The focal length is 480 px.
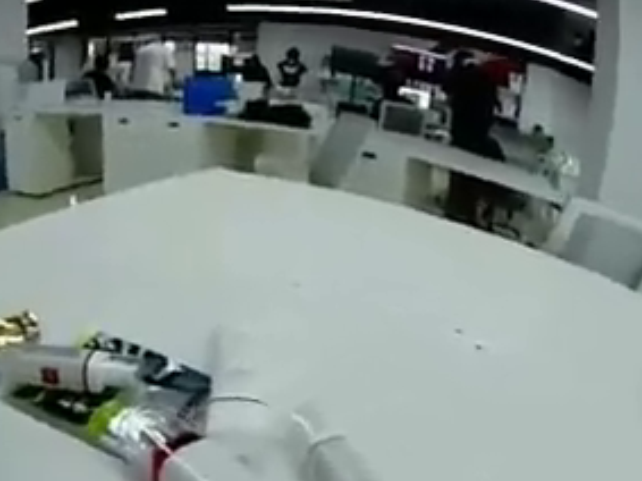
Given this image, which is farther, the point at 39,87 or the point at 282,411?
the point at 39,87

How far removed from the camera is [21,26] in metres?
3.76

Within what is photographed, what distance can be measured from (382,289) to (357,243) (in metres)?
0.18

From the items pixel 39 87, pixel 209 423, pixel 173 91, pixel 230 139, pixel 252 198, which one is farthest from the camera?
pixel 173 91

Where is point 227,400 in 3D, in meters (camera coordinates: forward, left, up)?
(0.313, 0.063, -0.110)

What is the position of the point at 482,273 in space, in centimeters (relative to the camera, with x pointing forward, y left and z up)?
(78.0, -27.4, -4.3)

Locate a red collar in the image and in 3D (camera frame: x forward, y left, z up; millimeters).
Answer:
[159,466], at (244, 91, -130)

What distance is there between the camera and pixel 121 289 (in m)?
0.51

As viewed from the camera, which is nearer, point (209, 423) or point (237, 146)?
point (209, 423)

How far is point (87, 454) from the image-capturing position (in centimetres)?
27.0

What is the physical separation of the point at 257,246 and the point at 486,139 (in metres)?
3.28

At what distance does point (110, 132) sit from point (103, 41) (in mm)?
2952

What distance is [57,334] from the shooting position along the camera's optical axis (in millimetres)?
401

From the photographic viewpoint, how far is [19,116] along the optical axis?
3148 mm

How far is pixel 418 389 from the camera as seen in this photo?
423 mm

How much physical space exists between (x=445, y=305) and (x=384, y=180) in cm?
181.3

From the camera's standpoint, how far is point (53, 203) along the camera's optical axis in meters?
3.29

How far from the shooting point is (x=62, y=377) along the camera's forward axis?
0.31 metres

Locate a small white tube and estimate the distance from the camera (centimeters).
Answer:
(66, 366), 31.5 centimeters

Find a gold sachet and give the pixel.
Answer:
(10, 334)

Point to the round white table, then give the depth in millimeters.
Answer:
(561, 395), 460 millimeters
